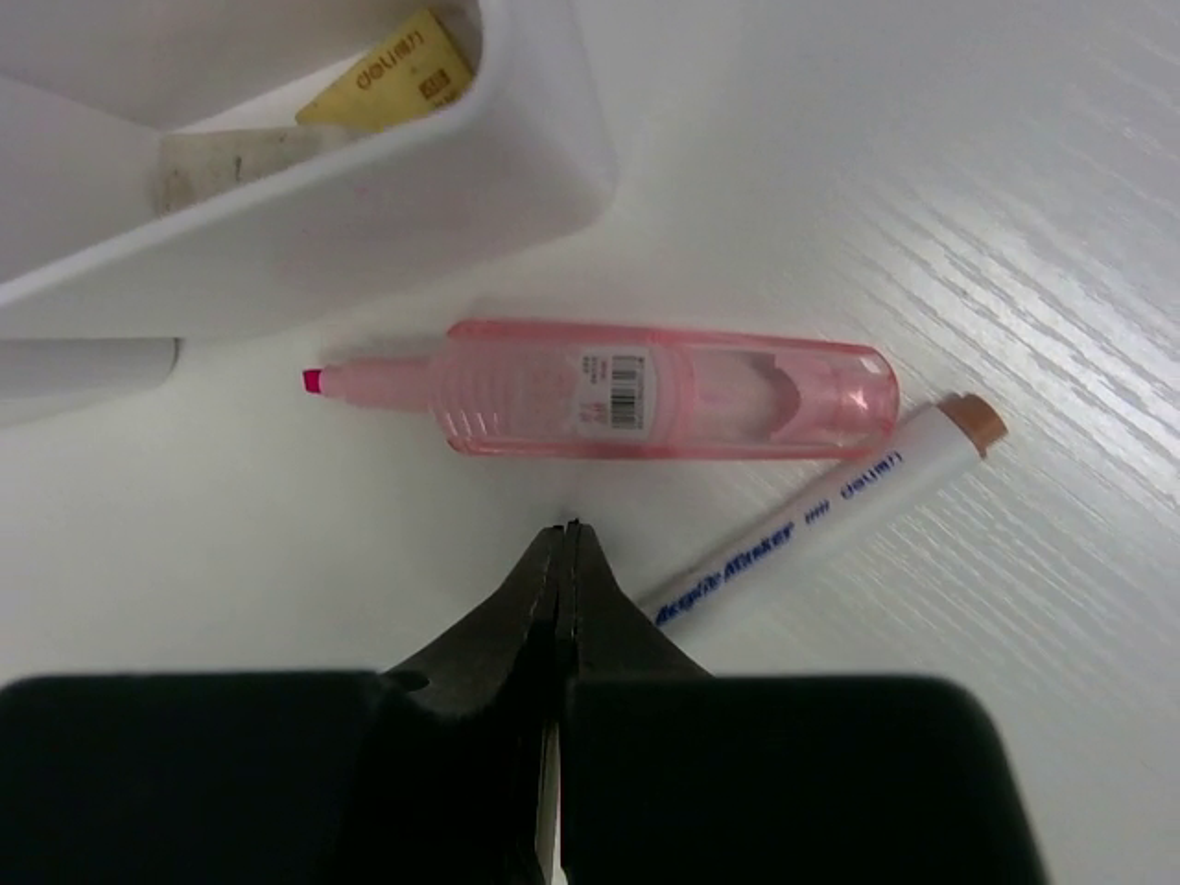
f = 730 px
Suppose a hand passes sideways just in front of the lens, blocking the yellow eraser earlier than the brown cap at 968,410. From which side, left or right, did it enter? Left
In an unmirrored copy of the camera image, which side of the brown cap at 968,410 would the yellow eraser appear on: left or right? Left
